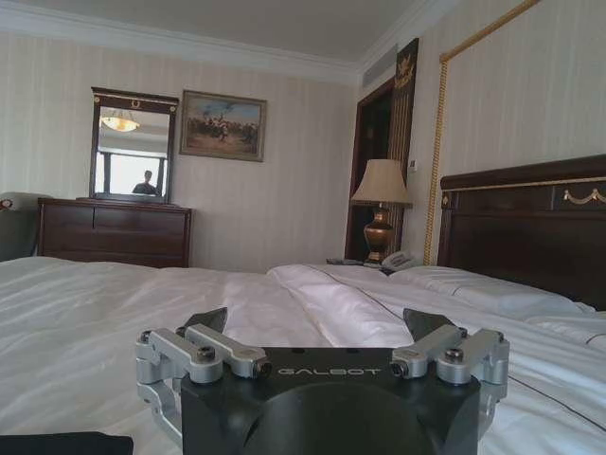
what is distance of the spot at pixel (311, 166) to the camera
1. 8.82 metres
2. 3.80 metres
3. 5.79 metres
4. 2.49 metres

2.

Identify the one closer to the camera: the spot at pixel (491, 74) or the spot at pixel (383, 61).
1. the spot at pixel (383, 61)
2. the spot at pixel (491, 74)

2.

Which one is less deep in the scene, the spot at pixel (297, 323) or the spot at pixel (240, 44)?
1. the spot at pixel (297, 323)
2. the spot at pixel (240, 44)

1.

